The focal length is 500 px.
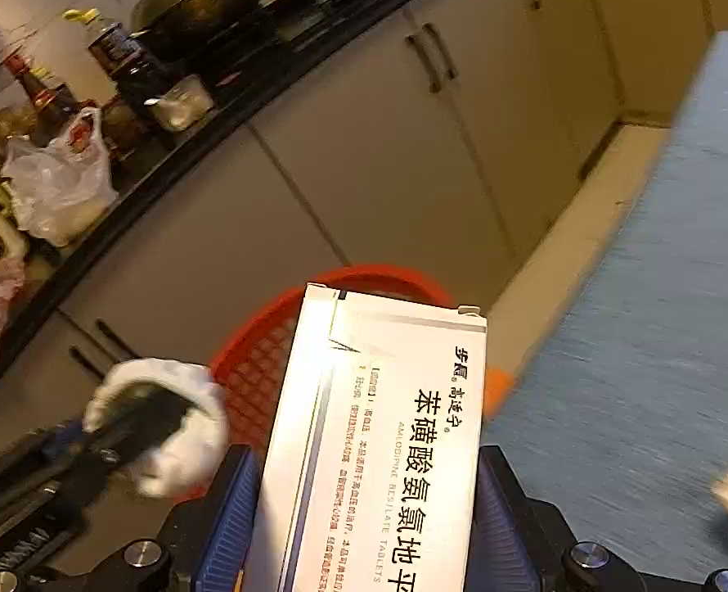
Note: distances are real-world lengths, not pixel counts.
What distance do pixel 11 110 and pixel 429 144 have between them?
3.044ft

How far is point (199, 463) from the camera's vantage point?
184mm

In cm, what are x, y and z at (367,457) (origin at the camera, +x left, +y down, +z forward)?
(-0.1, 3.7, 11.2)

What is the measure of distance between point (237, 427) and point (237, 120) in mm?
510

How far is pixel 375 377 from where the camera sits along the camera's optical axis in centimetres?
12.2

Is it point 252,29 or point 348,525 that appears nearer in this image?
point 348,525

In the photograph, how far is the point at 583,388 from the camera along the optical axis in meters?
0.213

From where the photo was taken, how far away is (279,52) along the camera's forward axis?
77.6cm

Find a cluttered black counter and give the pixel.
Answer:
(207, 88)

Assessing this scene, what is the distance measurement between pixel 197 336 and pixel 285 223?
231 millimetres

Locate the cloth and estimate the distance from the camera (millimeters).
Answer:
(193, 456), 183 millimeters

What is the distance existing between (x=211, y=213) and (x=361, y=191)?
0.934 feet

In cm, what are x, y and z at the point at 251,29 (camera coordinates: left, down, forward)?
(22.5, -54.1, 89.7)

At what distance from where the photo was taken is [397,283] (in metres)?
0.322

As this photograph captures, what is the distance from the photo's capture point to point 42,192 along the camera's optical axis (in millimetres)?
573

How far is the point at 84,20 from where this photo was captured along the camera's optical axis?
2.128ft

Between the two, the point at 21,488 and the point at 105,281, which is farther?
the point at 105,281

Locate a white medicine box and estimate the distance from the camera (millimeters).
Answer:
[379, 481], 108 millimeters

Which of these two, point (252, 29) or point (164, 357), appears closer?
point (164, 357)

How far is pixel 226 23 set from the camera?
862 mm
